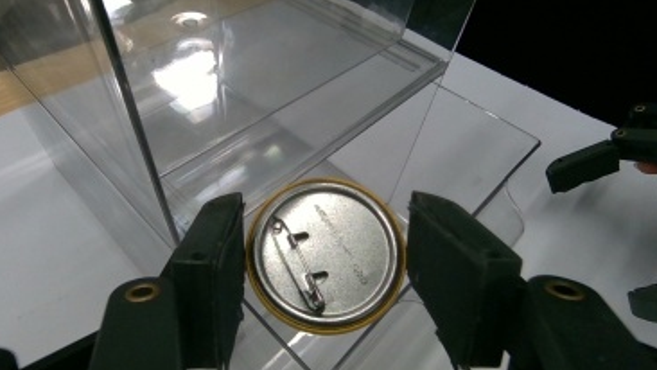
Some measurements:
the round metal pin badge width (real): 0.036 metres
